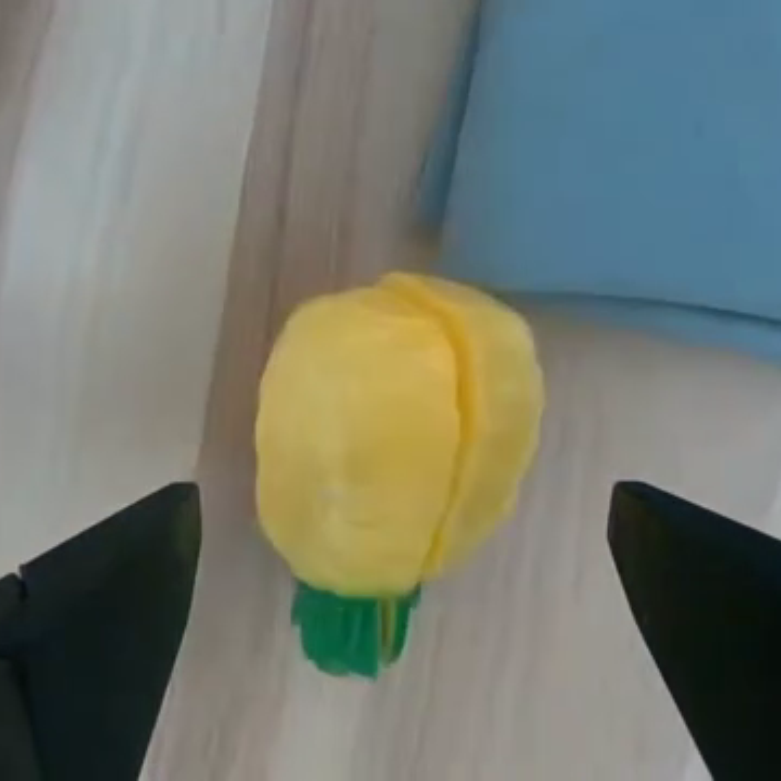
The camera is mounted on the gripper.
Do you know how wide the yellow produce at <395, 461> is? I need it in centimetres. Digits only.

4.4

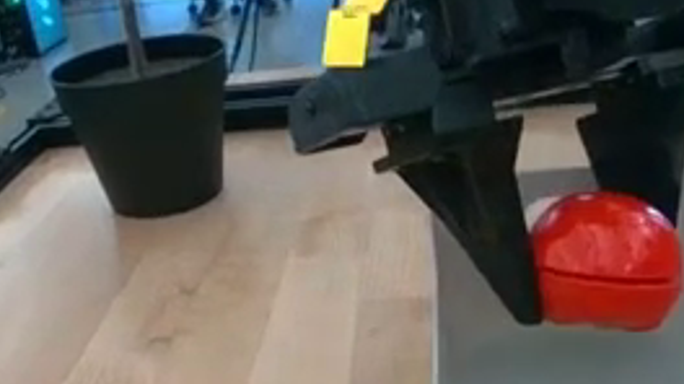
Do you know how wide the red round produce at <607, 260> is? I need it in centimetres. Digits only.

4.8

